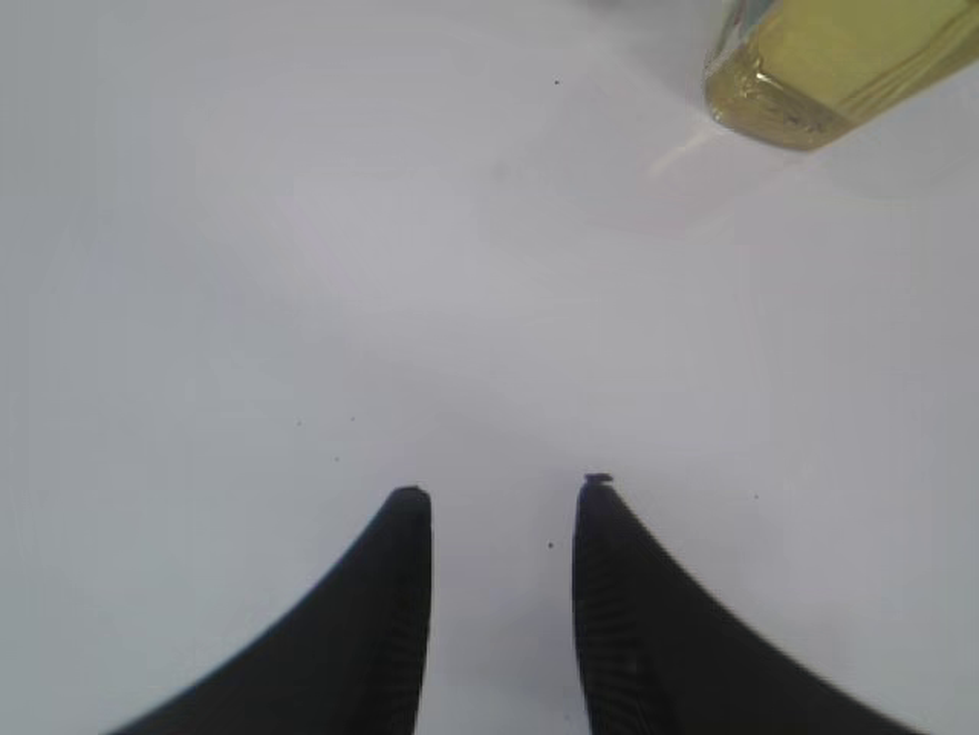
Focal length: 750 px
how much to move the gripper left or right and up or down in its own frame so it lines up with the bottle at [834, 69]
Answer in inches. 4.3 right; 2.6 up
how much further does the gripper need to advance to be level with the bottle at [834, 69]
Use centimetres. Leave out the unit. 16.4
